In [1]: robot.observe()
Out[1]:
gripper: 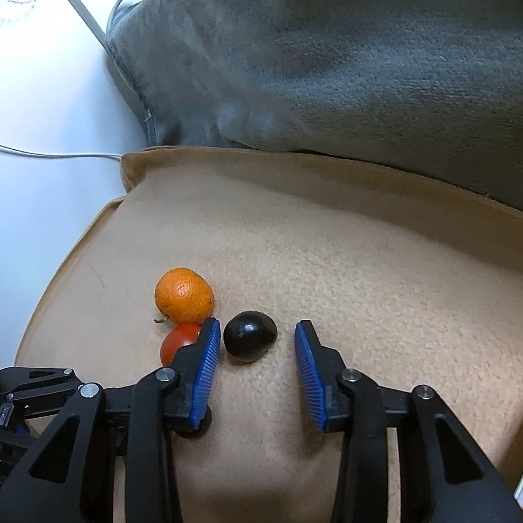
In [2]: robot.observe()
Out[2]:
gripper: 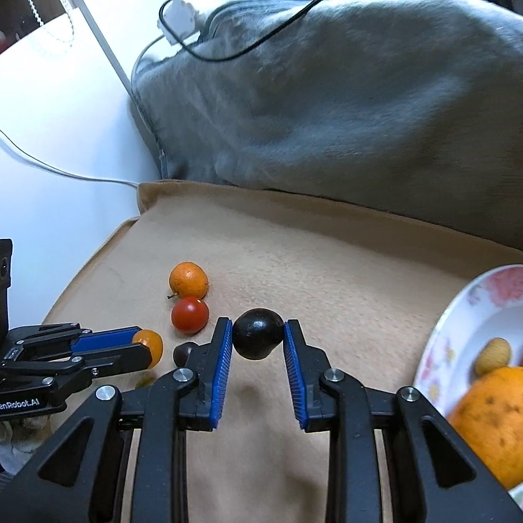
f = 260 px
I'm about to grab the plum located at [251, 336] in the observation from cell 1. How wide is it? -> ~1.0 in
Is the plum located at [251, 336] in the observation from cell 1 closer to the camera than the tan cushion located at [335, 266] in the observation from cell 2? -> yes
